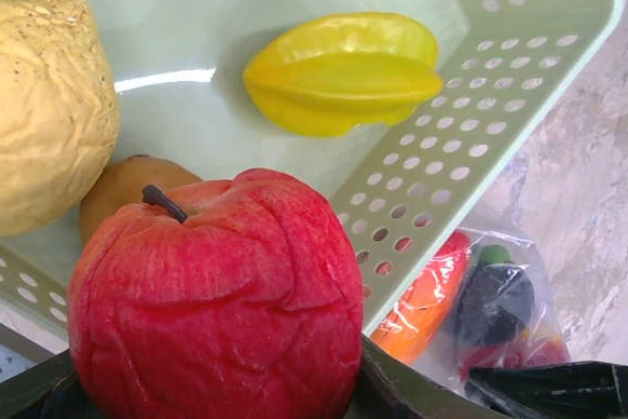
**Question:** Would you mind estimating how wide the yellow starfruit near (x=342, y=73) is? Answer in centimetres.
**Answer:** 5.2

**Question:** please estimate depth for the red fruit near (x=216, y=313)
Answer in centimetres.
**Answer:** 8.3

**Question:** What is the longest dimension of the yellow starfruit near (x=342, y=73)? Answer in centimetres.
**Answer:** 9.2

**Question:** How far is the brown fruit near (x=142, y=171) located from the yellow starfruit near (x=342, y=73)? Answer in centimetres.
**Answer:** 9.7

